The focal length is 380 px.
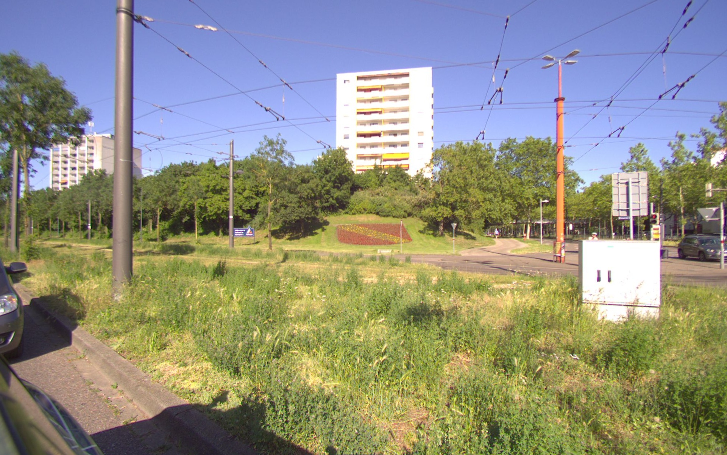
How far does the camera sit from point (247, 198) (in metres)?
54.6

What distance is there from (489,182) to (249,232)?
4509cm

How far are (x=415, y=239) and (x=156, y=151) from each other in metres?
30.3

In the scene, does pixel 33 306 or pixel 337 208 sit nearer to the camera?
pixel 33 306

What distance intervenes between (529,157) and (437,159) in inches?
1242

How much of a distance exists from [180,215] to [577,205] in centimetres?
7663

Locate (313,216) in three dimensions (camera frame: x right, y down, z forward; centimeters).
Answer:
(-530, -114, 4505)

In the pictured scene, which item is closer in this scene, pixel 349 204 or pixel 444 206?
pixel 444 206

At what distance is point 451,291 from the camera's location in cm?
910

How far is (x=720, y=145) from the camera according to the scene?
36.2m

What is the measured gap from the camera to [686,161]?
37076 mm

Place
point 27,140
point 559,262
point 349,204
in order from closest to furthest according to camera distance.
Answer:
1. point 27,140
2. point 559,262
3. point 349,204

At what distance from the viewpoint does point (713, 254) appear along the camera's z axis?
24.1 meters

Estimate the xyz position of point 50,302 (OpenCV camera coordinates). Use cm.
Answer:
(-607, 147, 747)

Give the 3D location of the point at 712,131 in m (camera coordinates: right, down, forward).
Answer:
(34.61, -8.94, 36.83)

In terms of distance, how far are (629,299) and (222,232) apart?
55.3 meters

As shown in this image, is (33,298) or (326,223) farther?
(326,223)

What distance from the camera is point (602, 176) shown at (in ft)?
222

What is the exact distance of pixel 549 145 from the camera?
6808cm

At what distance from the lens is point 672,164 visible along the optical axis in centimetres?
4418

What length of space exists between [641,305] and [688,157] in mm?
51186

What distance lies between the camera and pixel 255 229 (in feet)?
177

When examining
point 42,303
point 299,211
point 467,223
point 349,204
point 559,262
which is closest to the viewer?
point 42,303
